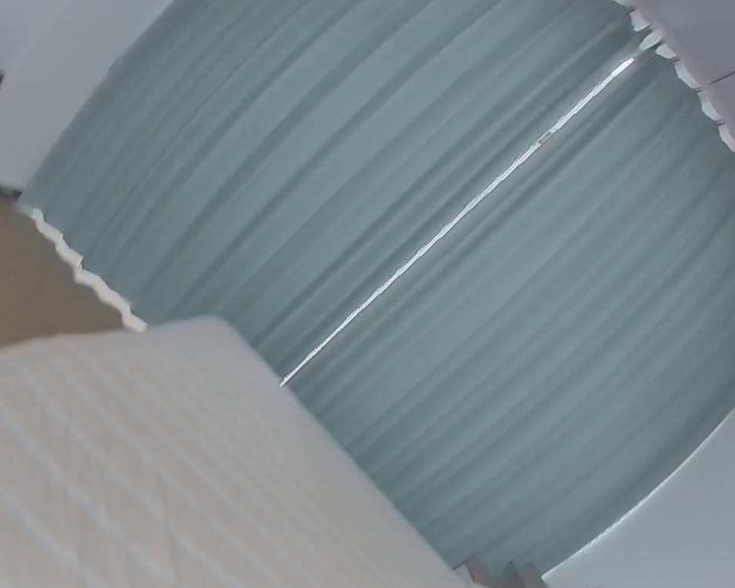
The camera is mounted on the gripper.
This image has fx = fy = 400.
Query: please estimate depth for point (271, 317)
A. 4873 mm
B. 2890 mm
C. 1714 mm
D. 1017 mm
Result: C
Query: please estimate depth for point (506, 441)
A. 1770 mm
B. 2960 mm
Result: A
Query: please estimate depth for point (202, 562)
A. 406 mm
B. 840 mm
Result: A
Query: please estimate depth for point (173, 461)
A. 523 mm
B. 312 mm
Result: A
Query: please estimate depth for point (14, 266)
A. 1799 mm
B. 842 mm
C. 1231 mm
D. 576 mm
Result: C
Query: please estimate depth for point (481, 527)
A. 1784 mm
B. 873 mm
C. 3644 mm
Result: A
